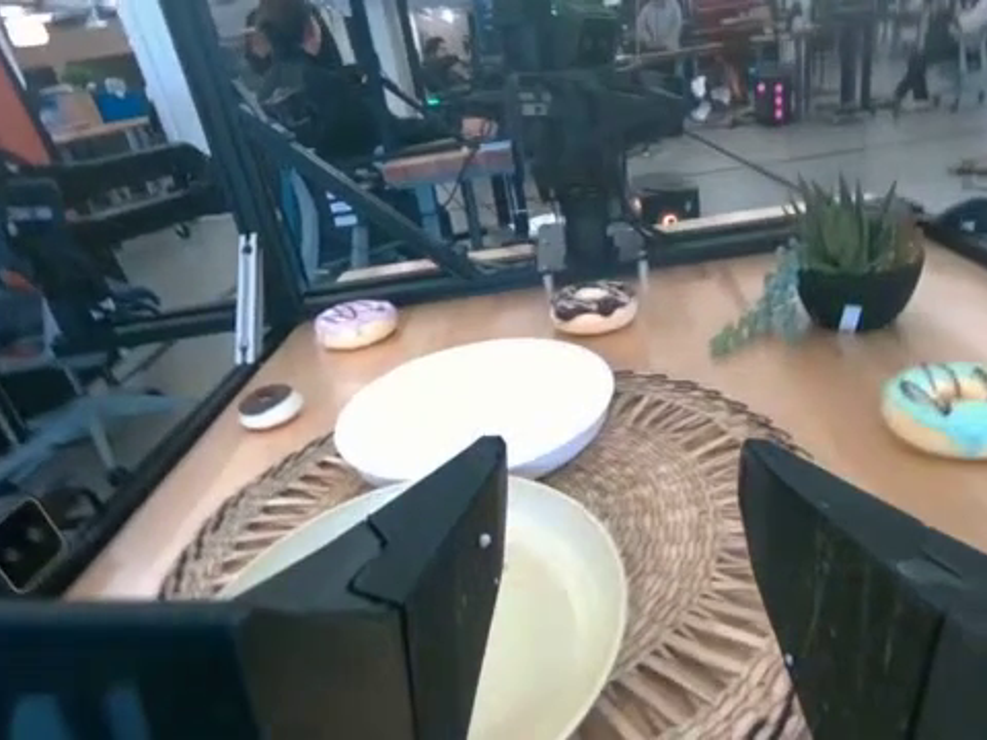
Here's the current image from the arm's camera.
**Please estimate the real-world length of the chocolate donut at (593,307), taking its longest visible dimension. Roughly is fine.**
Roughly 0.08 m.

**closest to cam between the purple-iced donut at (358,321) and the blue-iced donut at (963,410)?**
The blue-iced donut.

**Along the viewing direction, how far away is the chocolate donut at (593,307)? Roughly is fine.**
Roughly 0.62 m.

